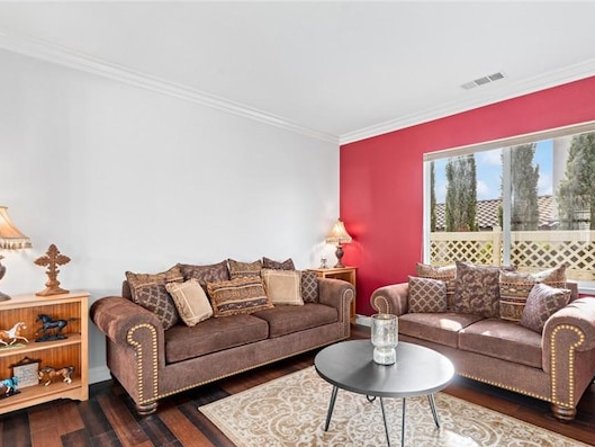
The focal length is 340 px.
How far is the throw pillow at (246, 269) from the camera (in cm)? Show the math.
Edge pixels: (227, 268), (262, 269)
Physical span ~ 37.7 cm
Span in the image = sqrt((262 - 227)**2 + (269 - 268)**2) = 35 px
Distance from the camera = focal length * physical span / span in the image = 340 * 37.7 / 35 = 366.2 cm
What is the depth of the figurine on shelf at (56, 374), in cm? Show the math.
Edge pixels: (38, 373), (73, 373)
Physical span ~ 26.9 cm
Span in the image = 73 - 38 = 35 px
Distance from the camera = focal length * physical span / span in the image = 340 * 26.9 / 35 = 261.3 cm
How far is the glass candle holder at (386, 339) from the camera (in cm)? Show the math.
Edge pixels: (384, 313), (384, 365)
Physical span ~ 32.5 cm
Span in the image = 365 - 313 = 52 px
Distance from the camera = focal length * physical span / span in the image = 340 * 32.5 / 52 = 212.5 cm
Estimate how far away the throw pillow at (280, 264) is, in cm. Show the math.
Edge pixels: (262, 263), (294, 264)
Physical span ~ 38.0 cm
Span in the image = sqrt((294 - 262)**2 + (264 - 263)**2) = 32 px
Distance from the camera = focal length * physical span / span in the image = 340 * 38.0 / 32 = 403.8 cm
